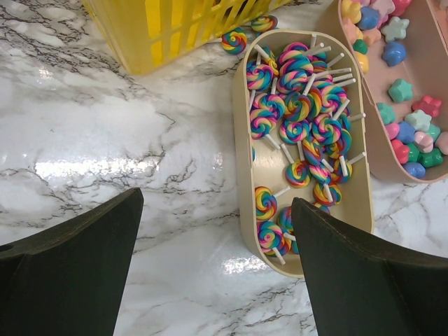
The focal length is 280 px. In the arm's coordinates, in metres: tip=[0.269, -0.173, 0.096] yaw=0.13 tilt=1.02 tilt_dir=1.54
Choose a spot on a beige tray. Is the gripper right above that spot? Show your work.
Beige tray: pixel (267, 171)
Where the gripper would land: (193, 205)
Error right in the picture: about 0.063 m
Error up in the picture: about 0.029 m
Picture right, in the arm's axes = (cos(yaw), sin(yaw)) = (cos(0.13), sin(0.13)) = (0.992, 0.130)
Picture up, in the arm's axes = (-sin(yaw), cos(yaw)) = (-0.130, 0.992)
Move = error right * picture right + error up * picture up = 0.063 * (0.992, 0.130) + 0.029 * (-0.130, 0.992) = (0.059, 0.037) m
Goal = tip + move = (0.269, -0.173) + (0.059, 0.037) = (0.328, -0.136) m
Distance to move = sqrt(0.059^2 + 0.037^2) = 0.070 m
Lined up (within 0.02 m)? 0.070 >= 0.02, so no
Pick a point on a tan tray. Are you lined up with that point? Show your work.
Tan tray: pixel (423, 69)
Where the gripper would land: (193, 205)
Error right in the picture: about 0.224 m
Error up in the picture: about 0.135 m
Picture right, in the arm's axes = (cos(yaw), sin(yaw)) = (cos(0.13), sin(0.13)) = (0.992, 0.130)
Picture up, in the arm's axes = (-sin(yaw), cos(yaw)) = (-0.130, 0.992)
Move = error right * picture right + error up * picture up = 0.224 * (0.992, 0.130) + 0.135 * (-0.130, 0.992) = (0.205, 0.163) m
Goal = tip + move = (0.269, -0.173) + (0.205, 0.163) = (0.474, -0.010) m
Distance to move = sqrt(0.205^2 + 0.163^2) = 0.262 m
Lined up (within 0.02 m)? 0.262 >= 0.02, so no
